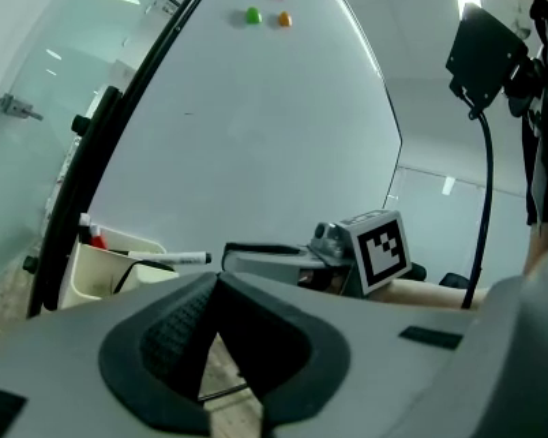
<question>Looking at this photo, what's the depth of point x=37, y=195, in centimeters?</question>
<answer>The depth is 73.9 centimeters.</answer>
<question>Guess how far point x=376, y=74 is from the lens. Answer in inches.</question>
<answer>Estimated at 24.6 inches.</answer>
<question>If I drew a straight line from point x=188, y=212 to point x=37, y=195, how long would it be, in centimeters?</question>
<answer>I'd say 137.2 centimeters.</answer>
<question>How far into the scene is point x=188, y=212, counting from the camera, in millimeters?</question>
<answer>That's 293 millimeters.</answer>
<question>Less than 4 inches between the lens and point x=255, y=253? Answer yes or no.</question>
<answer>No</answer>
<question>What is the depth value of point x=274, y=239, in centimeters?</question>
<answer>About 47.1 centimeters.</answer>
